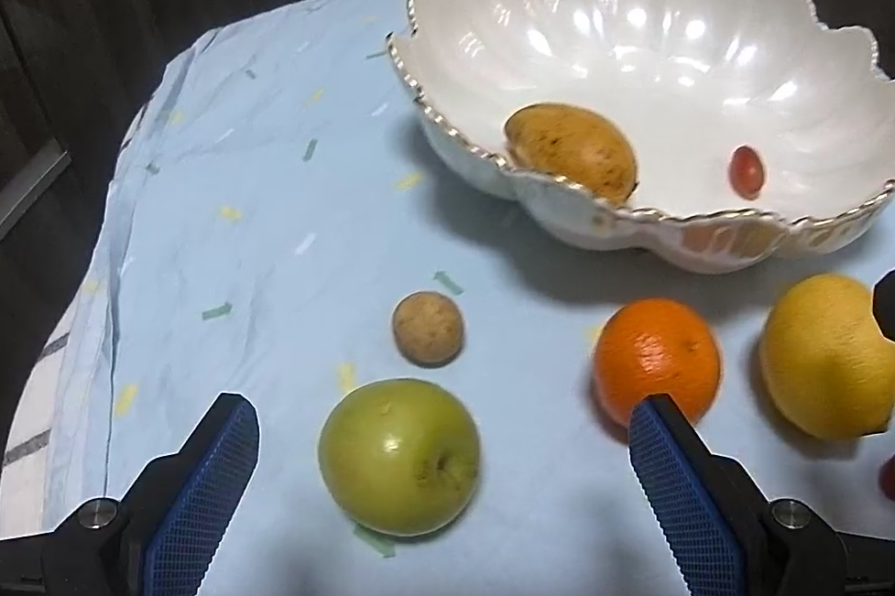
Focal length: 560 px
Pushing the small brown fruit near <427, 320> to the white scalloped bowl near <702, 64> moves it, in depth from the camera, farther
Left/right direction to push the small brown fruit near <427, 320> to the white scalloped bowl near <702, 64>: right.
Considering only the image's vertical axis, the way the white scalloped bowl near <702, 64> lies from the small brown fruit near <427, 320> is up.
